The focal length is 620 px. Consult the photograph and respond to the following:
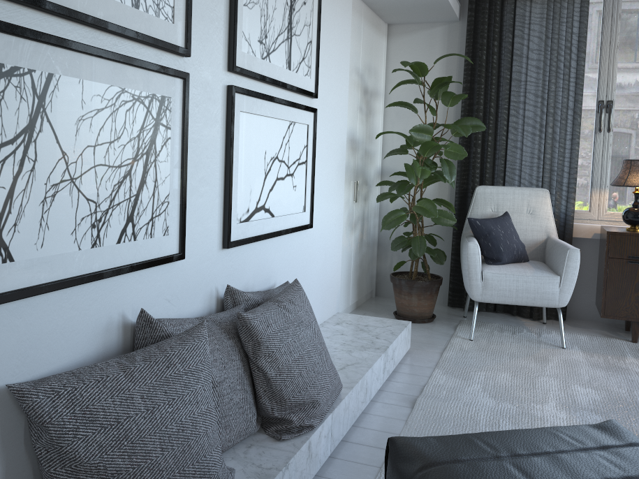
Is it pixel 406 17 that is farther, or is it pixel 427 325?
pixel 406 17

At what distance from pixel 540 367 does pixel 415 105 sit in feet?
6.49

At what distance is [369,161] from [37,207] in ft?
9.69

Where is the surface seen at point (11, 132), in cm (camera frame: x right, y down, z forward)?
(-58, -20, 114)

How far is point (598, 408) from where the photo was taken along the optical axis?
2.48m

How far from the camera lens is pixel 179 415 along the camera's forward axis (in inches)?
53.9

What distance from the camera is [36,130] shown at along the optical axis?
120 cm

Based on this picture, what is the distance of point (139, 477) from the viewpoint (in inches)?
50.0

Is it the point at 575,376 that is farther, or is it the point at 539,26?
the point at 539,26

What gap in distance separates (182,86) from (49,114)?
50 cm

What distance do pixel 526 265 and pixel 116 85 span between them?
8.75 ft

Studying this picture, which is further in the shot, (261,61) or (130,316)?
(261,61)

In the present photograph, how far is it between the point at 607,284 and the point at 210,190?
250cm

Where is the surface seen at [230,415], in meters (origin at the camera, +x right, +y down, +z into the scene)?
(-0.23, 0.46, 1.65)

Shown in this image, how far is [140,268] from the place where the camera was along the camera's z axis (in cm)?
155

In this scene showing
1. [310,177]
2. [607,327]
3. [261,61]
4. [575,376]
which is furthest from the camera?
[607,327]

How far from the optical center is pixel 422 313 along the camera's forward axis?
12.1 feet

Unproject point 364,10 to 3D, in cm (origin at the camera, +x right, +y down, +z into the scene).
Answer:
(27, -138, 366)

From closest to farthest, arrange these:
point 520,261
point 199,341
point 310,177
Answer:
point 199,341, point 310,177, point 520,261

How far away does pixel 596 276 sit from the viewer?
392cm

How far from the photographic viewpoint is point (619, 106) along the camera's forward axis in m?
3.78

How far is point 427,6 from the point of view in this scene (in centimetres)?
367

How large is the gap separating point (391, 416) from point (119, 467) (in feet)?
4.22
